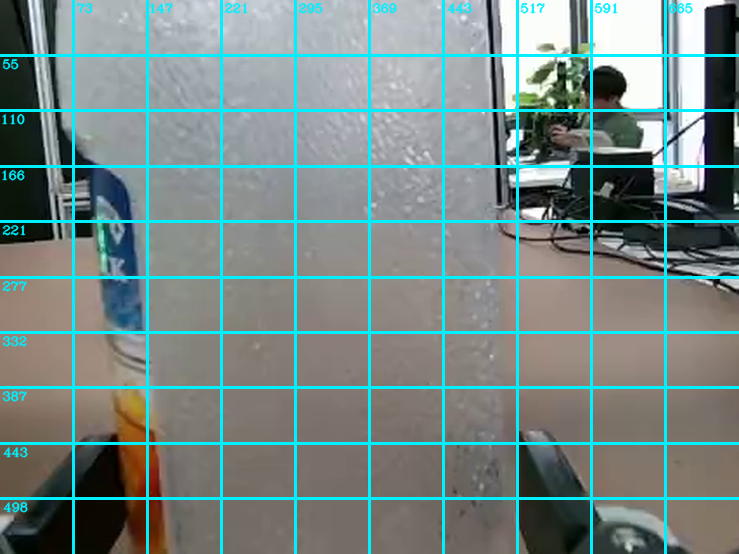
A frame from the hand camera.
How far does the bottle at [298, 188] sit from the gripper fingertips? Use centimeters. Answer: That's about 7.4 centimeters.
